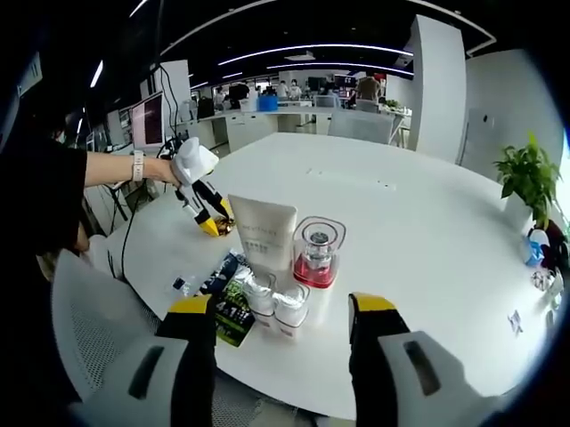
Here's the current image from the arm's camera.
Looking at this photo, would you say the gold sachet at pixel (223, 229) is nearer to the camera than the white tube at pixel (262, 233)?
no

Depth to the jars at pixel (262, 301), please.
6.1 inches

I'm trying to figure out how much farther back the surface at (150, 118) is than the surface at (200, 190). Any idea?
5.5 inches

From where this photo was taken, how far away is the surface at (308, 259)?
5.8 inches

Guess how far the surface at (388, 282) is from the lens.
10.3 inches

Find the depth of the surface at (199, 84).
168.2 inches

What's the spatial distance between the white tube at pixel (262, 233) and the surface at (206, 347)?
4.0 inches

